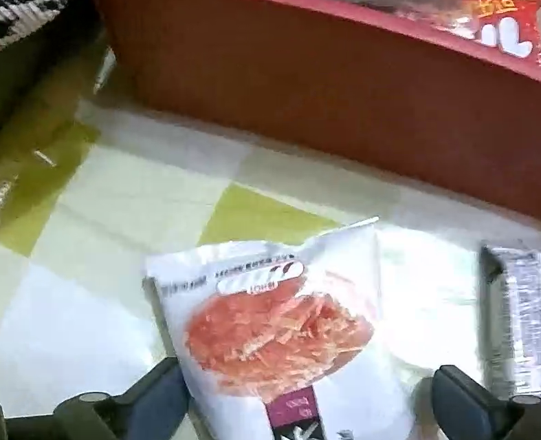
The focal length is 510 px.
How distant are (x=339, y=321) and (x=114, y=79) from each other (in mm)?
132

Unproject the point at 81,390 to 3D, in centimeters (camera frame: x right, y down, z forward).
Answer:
(-6.5, 5.6, 15.9)

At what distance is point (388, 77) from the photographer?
13.8cm

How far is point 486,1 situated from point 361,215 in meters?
0.108

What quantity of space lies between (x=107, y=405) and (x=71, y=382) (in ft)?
0.214

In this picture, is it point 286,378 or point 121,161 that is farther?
point 121,161

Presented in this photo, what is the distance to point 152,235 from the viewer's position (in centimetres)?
17.7

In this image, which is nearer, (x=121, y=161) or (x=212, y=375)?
(x=212, y=375)

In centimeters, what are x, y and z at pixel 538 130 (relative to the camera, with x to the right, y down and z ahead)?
(7.7, -2.7, 13.3)

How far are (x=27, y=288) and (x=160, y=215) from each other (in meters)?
0.056

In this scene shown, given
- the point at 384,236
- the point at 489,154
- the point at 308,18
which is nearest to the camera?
the point at 308,18

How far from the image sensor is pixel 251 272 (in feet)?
0.487

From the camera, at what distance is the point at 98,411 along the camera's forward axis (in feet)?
0.333

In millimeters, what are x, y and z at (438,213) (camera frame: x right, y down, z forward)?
(60, -3, 176)

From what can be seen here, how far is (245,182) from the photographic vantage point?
0.183 metres

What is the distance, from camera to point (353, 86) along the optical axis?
14.6cm

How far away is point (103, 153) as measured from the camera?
0.614 ft

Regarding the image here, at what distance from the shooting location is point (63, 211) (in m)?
0.179

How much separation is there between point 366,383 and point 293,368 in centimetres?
2.1

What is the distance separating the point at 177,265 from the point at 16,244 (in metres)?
0.070

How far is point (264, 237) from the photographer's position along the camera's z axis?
17.6 cm

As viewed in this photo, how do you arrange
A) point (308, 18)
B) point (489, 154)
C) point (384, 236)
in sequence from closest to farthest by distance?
point (308, 18), point (489, 154), point (384, 236)

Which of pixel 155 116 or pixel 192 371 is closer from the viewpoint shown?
pixel 192 371
